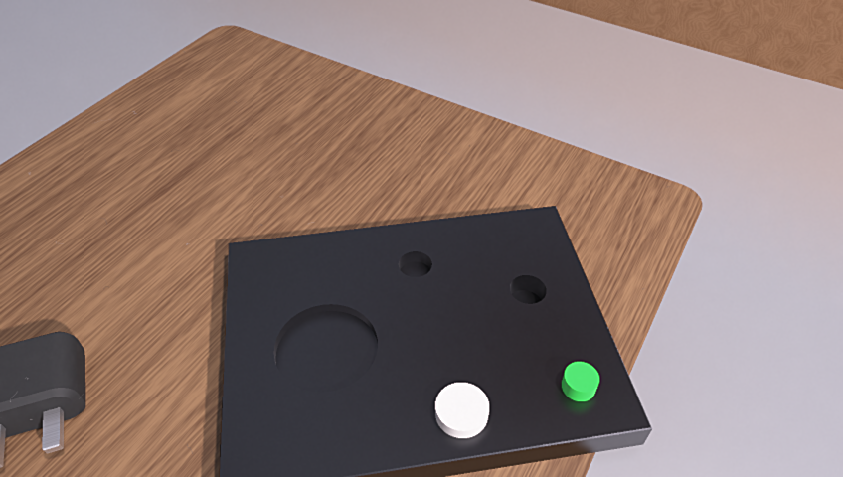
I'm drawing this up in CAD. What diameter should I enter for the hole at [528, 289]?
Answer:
1.7 cm
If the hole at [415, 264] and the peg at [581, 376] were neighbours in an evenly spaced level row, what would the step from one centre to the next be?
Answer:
9.6 cm
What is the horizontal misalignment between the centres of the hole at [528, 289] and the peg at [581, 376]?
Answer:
5.4 cm
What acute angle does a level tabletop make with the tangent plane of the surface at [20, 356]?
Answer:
0°
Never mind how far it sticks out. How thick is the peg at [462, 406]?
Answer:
2.1 cm
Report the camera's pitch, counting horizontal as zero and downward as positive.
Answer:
48°
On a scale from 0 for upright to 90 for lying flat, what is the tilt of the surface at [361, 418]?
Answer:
90°
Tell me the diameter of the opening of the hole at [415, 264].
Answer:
1.7 cm
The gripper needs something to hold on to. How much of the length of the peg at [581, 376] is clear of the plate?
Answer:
0.8 cm
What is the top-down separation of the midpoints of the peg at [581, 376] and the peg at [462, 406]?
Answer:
5.1 cm
